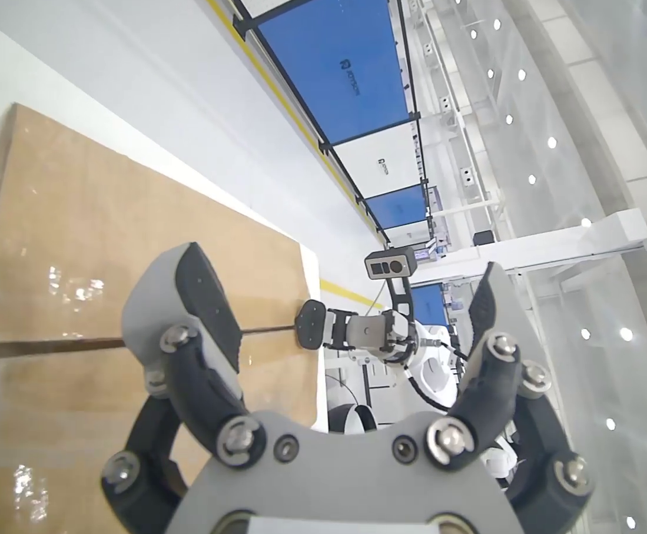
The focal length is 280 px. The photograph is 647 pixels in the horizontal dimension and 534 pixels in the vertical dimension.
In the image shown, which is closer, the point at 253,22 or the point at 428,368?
the point at 428,368

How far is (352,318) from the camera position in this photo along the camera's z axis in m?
0.358

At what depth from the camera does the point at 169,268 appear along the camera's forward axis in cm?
8.8

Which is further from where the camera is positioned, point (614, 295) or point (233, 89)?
point (614, 295)

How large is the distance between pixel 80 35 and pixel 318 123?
2221mm

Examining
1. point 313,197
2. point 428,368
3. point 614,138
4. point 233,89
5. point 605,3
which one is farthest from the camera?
point 614,138

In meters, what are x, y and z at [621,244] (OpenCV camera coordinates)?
(6.012, -0.432, 4.920)

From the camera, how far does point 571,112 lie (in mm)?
5451

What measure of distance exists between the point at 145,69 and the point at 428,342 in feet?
5.147

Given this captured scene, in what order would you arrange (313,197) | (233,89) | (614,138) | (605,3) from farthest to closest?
(614,138) > (605,3) > (313,197) > (233,89)

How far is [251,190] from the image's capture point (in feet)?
5.979

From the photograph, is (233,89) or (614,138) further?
(614,138)

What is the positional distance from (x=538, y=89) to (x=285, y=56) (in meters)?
6.622

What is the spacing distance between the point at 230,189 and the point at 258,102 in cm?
89.7

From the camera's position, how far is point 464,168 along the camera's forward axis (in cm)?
589.5

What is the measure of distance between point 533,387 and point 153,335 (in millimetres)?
101

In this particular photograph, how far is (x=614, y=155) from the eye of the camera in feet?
16.850

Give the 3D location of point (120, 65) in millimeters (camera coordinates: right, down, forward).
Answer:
(-821, -804, 1087)

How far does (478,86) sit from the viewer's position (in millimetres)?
6049

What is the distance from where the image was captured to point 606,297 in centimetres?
503.0

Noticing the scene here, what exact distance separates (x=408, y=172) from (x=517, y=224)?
4.251 metres

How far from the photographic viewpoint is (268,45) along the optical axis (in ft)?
6.761

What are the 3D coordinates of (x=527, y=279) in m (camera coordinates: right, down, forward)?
(5.295, 0.358, 6.858)
